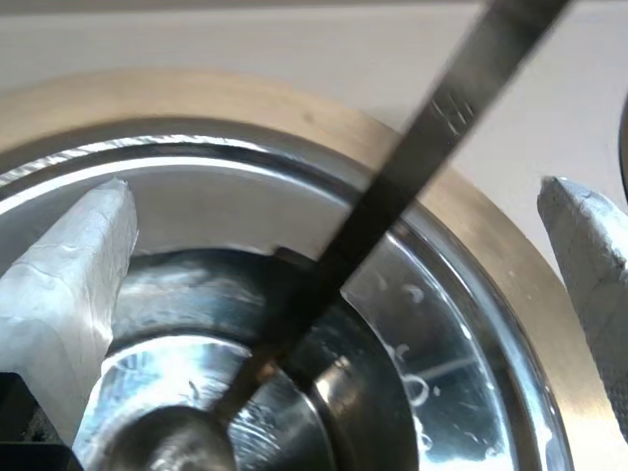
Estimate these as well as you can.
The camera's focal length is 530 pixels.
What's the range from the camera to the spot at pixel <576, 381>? ~211 mm.
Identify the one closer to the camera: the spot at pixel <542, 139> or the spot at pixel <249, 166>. The spot at pixel <249, 166>.
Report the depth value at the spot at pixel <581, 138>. ~293 mm.
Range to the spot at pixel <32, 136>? ~208 mm.
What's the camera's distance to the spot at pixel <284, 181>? ~231 mm.
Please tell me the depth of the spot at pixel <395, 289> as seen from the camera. ~218 mm.
